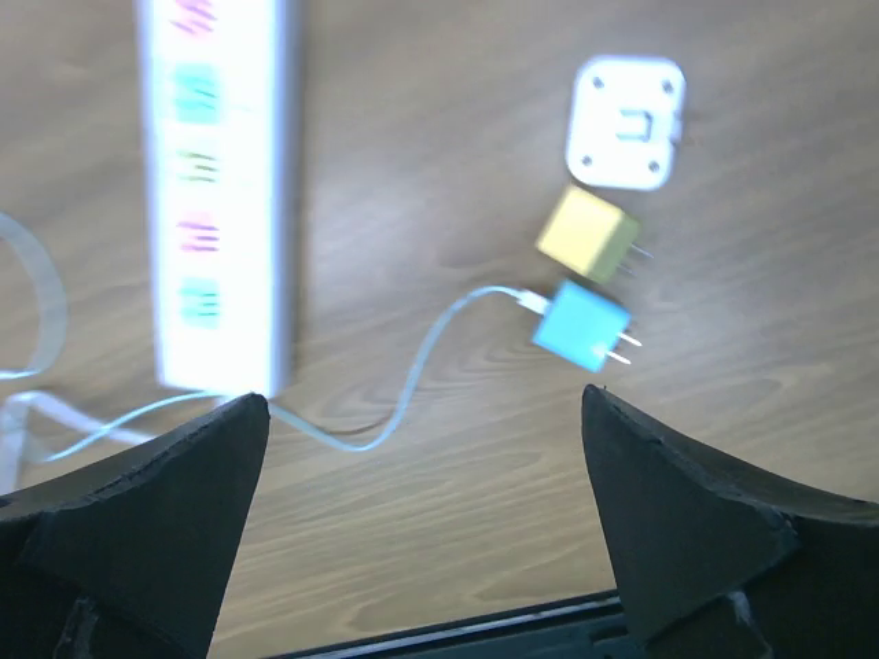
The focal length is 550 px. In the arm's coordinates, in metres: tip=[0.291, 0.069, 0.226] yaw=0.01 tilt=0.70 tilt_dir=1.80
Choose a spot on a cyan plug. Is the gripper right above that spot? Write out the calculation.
Cyan plug: pixel (584, 328)
Spot straight below the gripper: (493, 302)
Offset right in the picture ≈ 0.056 m
Offset up in the picture ≈ -0.012 m
Picture right, in the arm's axes = (cos(yaw), sin(yaw)) = (cos(0.01), sin(0.01)) = (1.000, 0.010)
Picture up, in the arm's axes = (-sin(yaw), cos(yaw)) = (-0.010, 1.000)
Move = offset right · picture right + offset up · picture up = 0.056 · (1.000, 0.010) + (-0.012) · (-0.010, 1.000) = (0.056, -0.011) m
Target = tip + move = (0.291, 0.069) + (0.056, -0.011) = (0.347, 0.058) m
Distance to move = √(0.056² + (-0.011)²) = 0.057 m
Lined up (within 0.02 m)? 0.057 ≥ 0.02, so no
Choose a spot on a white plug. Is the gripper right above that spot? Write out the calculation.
White plug: pixel (628, 122)
Spot straight below the gripper: (493, 302)
Offset right in the picture ≈ 0.076 m
Offset up in the picture ≈ 0.104 m
Picture right, in the arm's axes = (cos(yaw), sin(yaw)) = (cos(0.01), sin(0.01)) = (1.000, 0.010)
Picture up, in the arm's axes = (-sin(yaw), cos(yaw)) = (-0.010, 1.000)
Move = offset right · picture right + offset up · picture up = 0.076 · (1.000, 0.010) + 0.104 · (-0.010, 1.000) = (0.075, 0.105) m
Target = tip + move = (0.291, 0.069) + (0.075, 0.105) = (0.366, 0.174) m
Distance to move = √(0.075² + 0.105²) = 0.129 m
Lined up (within 0.02 m)? 0.129 ≥ 0.02, so no
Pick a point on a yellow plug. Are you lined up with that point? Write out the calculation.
Yellow plug: pixel (589, 234)
Spot straight below the gripper: (493, 302)
Offset right in the picture ≈ 0.056 m
Offset up in the picture ≈ 0.043 m
Picture right, in the arm's axes = (cos(yaw), sin(yaw)) = (cos(0.01), sin(0.01)) = (1.000, 0.010)
Picture up, in the arm's axes = (-sin(yaw), cos(yaw)) = (-0.010, 1.000)
Move = offset right · picture right + offset up · picture up = 0.056 · (1.000, 0.010) + 0.043 · (-0.010, 1.000) = (0.056, 0.044) m
Target = tip + move = (0.291, 0.069) + (0.056, 0.044) = (0.347, 0.113) m
Distance to move = √(0.056² + 0.044²) = 0.071 m
Lined up (within 0.02 m)? 0.071 ≥ 0.02, so no
